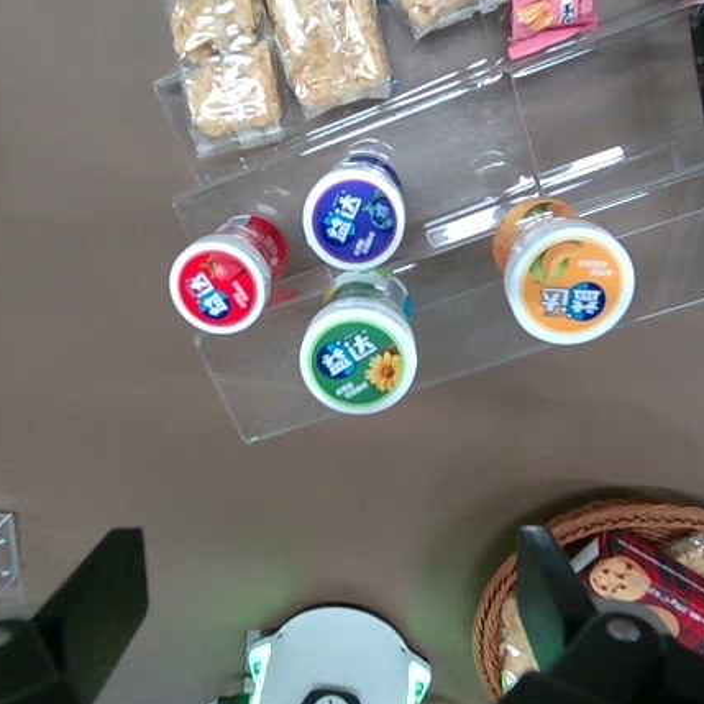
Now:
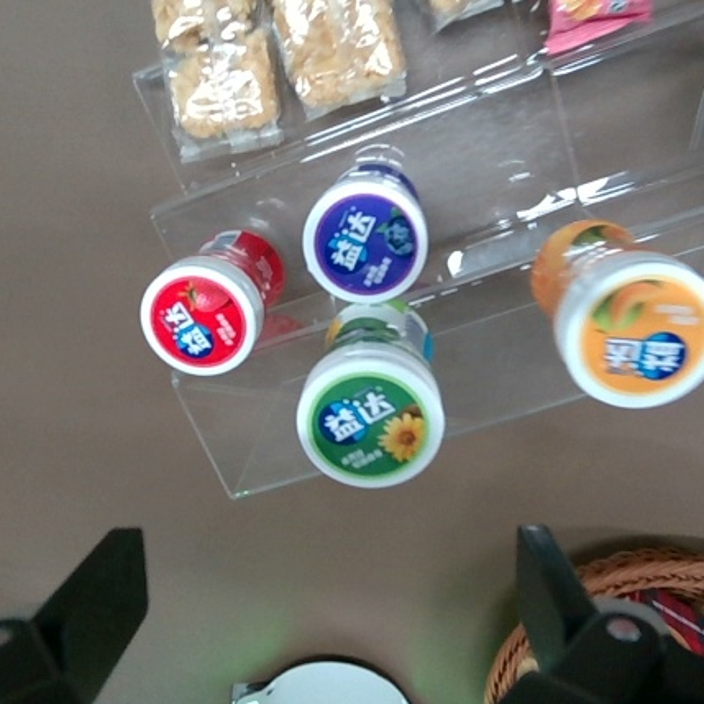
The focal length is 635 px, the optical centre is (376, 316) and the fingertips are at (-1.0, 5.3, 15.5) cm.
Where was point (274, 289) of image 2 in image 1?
[280, 264]
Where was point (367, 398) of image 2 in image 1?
[355, 340]
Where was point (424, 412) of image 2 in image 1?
[400, 351]
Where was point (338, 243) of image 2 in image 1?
[332, 220]
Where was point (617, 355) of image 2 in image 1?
[551, 301]
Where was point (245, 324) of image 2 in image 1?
[256, 289]
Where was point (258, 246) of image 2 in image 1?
[265, 227]
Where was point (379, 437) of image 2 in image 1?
[366, 371]
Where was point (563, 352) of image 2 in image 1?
[510, 300]
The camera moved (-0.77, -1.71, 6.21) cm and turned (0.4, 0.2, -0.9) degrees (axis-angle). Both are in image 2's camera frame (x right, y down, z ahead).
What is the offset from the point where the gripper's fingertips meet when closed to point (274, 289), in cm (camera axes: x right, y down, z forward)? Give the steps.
Same point in image 1: (280, 264)
Lens distortion: small
With the camera's turn undone = (280, 264) rotated by (-0.4, -0.2, 0.9) degrees = (279, 267)
Parallax in y = 267 - 289 = -22 px
Pixels from centre = 267 - 316 = -49 px
Depth = (focal length * move down - pixels from centre * move ahead) / parallax = (635 * (-1.71) - (-49) * 6.21) / (-22) = (-1085.85 - (-304.29)) / (-22) = -781.56 / (-22) = 35.5 cm
Right of the camera = (x - centre x) * depth / focal length = (274 - 376) * 35.5 / 635 = -5.7 cm
Down from the camera = (y - centre y) * depth / focal length = (289 - 316) * 35.5 / 635 = -1.5 cm
Offset = (right, down, depth) - fingertips = (-5.7, -1.5, 35.5) - (-1.0, 5.3, 15.5) = (-4.7, -6.8, 20.0) cm
Would the fingertips close on that exact spot? no
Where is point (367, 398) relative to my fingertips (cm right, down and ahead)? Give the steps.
Same point in image 1: (355, 340)
Lens distortion: small
With the camera's turn undone = (355, 340) rotated by (-0.4, -0.2, 0.9) degrees = (352, 344)
Parallax in y = 344 - 398 = -54 px
Pixels from centre = 344 - 316 = 28 px
Depth = (focal length * move down - pixels from centre * move ahead) / parallax = (635 * (-1.71) - 28 * 6.21) / (-54) = (-1085.85 - 173.88) / (-54) = -1259.73 / (-54) = 23.3 cm
Right of the camera = (x - centre x) * depth / focal length = (367 - 376) * 23.3 / 635 = -0.3 cm
Down from the camera = (y - centre y) * depth / focal length = (398 - 316) * 23.3 / 635 = 3.0 cm
Offset = (right, down, depth) - fingertips = (-0.3, 3.0, 23.3) - (-1.0, 5.3, 15.5) = (0.7, -2.3, 7.8) cm
Would the fingertips close on that exact spot? no
